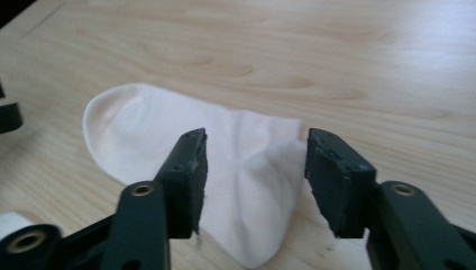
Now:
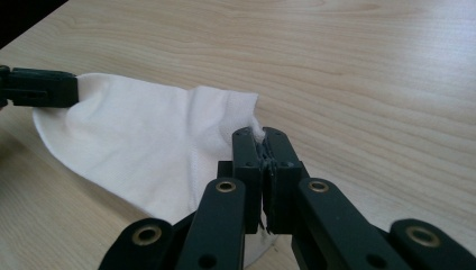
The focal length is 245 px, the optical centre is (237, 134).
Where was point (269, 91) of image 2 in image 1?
hidden
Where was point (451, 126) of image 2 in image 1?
out of view
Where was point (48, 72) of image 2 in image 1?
moved
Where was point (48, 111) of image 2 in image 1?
moved
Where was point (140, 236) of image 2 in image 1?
on the gripper
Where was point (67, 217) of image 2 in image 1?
out of view
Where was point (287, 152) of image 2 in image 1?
on the gripper
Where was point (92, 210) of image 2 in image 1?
out of view
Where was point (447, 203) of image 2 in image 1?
out of view
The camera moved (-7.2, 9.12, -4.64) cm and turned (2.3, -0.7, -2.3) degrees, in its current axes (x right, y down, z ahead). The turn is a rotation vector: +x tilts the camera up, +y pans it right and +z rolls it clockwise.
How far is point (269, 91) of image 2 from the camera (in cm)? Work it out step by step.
In image 1: hidden, so can't triangulate
Depth by eye ~ 19.8 cm
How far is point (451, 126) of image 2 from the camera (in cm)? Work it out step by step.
In image 1: out of view, so can't triangulate
Depth by eye ~ 14.9 cm
